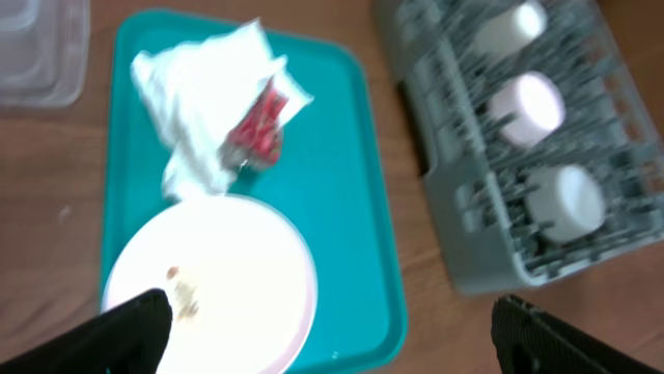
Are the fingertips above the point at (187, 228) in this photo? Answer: No.
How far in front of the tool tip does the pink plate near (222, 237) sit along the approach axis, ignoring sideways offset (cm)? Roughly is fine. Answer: 21 centimetres.
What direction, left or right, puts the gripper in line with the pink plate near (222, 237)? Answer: Left.
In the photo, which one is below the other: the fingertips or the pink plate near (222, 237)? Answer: The fingertips.
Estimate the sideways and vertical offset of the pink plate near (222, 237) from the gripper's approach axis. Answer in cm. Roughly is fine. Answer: Left 11 centimetres / down 12 centimetres.
